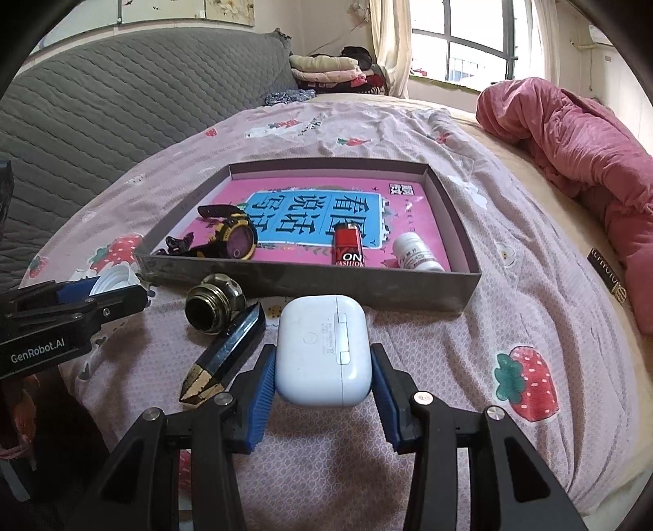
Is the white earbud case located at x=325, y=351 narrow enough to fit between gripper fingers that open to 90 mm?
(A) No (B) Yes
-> (B)
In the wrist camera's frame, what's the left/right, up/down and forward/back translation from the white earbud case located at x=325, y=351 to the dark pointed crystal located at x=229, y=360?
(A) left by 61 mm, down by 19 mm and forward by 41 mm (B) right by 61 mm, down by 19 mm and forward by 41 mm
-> (A)
